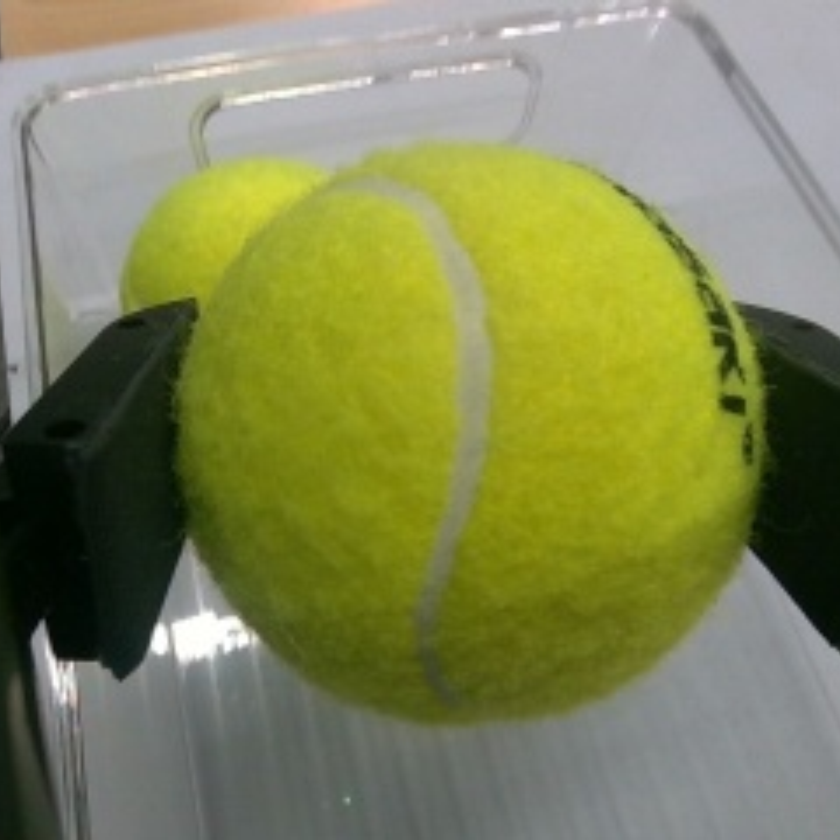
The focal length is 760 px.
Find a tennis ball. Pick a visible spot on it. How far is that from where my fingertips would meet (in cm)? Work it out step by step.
Where the fingertips would meet: at (439, 387), depth ≈ 10.8 cm
Tennis ball: at (474, 446), depth ≈ 7.3 cm
Forward = object depth - fingertip depth = 7.3 - 10.8 = -3.5 cm
Right of the fingertips ≈ 0.2 cm
Down from the fingertips ≈ 0.7 cm
Distance = √(forward² + right² + down²) = √((-3.5)² + 0.2² + 0.7²) = 3.6 cm
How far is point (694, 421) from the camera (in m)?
0.08
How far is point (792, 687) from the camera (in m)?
0.18
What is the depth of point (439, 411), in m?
0.07
